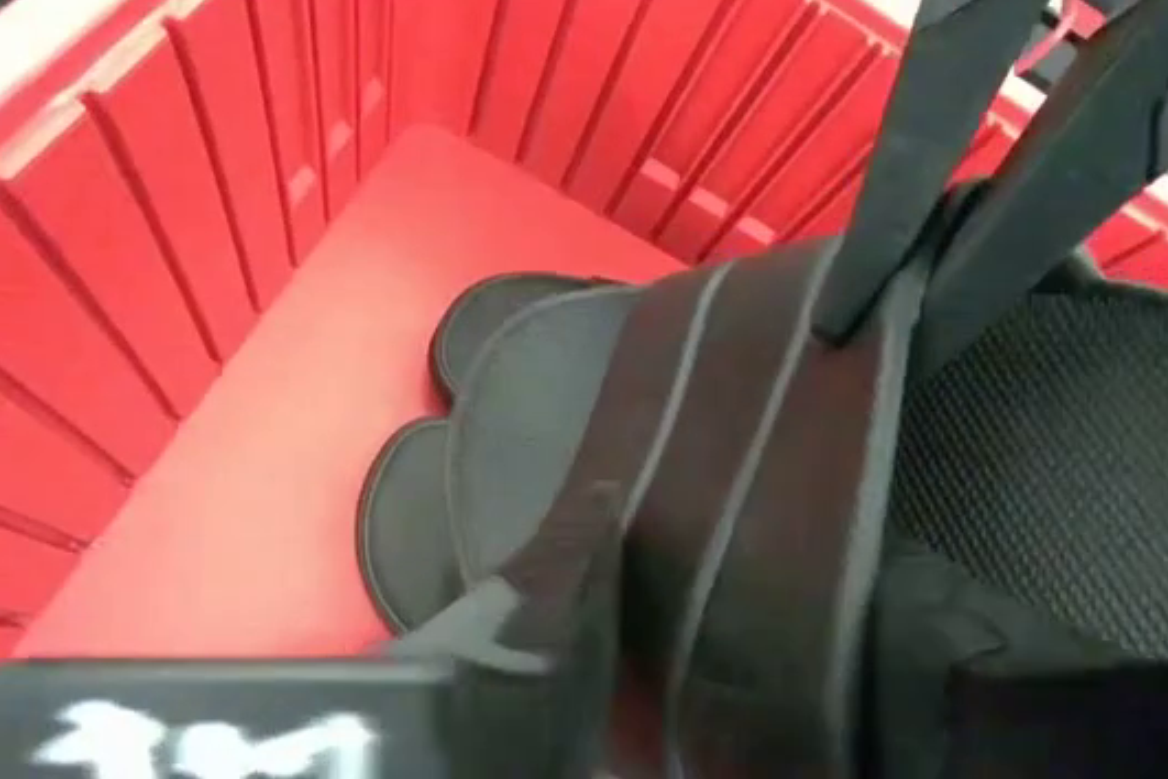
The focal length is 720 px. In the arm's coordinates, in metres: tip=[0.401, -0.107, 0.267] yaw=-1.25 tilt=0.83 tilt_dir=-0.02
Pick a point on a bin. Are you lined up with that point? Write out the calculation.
Bin: pixel (238, 168)
Spot straight below the gripper: (699, 513)
Offset right in the picture ≈ -0.113 m
Offset up in the picture ≈ 0.154 m
Picture right, in the arm's axes = (cos(yaw), sin(yaw)) = (cos(-1.25), sin(-1.25)) = (0.315, -0.949)
Picture up, in the arm's axes = (-sin(yaw), cos(yaw)) = (0.949, 0.315)
Move = offset right × picture right + offset up × picture up = -0.113 × (0.315, -0.949) + 0.154 × (0.949, 0.315) = (0.111, 0.156) m
Goal = tip + move = (0.401, -0.107) + (0.111, 0.156) = (0.512, 0.049) m
Length of the move = √(0.111² + 0.156²) = 0.191 m
Lined up (within 0.02 m)? 0.191 ≥ 0.02, so no
